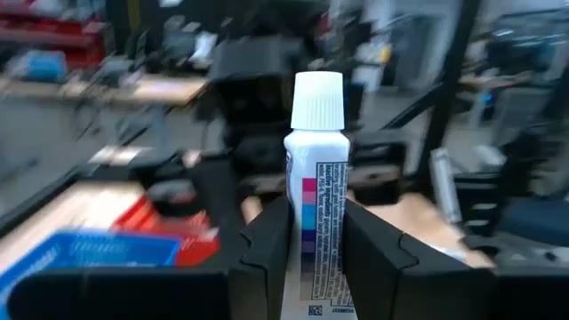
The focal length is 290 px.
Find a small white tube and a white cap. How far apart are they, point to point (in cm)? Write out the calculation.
Small white tube: at (316, 299), depth ≈ 9.6 cm
White cap: at (318, 84), depth ≈ 8.6 cm
Offset in the image plane ≈ 6.9 cm
Depth offset = 9.6 - 8.6 = 1.0 cm
Total distance = √(offset in the image plane² + depth offset²) = √(6.9² + 1.0²) = 7.0 cm
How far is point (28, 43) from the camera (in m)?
3.620
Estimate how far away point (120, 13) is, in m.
3.468
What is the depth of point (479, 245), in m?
0.469
